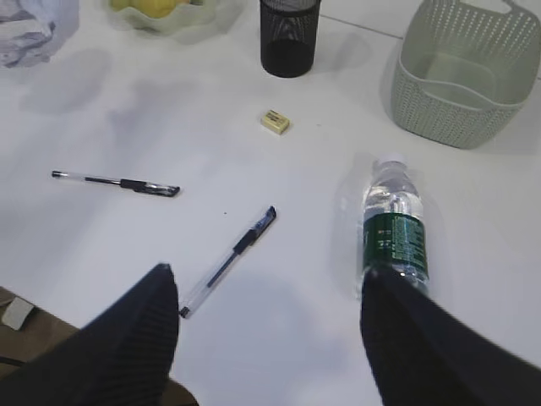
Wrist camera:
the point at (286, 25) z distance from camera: 53 centimetres
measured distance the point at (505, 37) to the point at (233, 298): 51 centimetres
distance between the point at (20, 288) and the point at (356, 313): 34 centimetres
